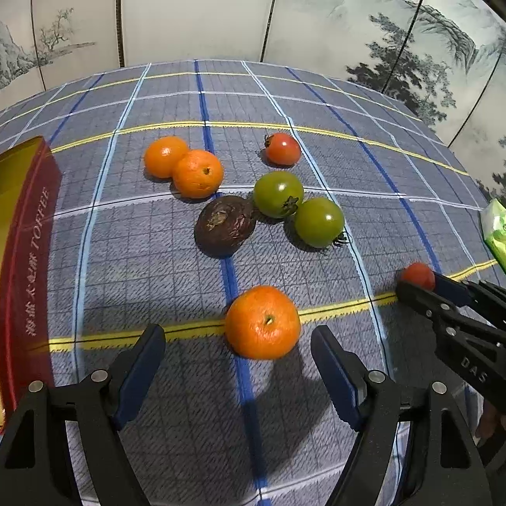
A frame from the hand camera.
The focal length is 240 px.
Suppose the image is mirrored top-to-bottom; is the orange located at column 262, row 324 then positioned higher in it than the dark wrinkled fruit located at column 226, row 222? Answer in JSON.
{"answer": "yes"}

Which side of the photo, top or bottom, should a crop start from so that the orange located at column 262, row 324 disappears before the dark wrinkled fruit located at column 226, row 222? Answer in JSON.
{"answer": "bottom"}

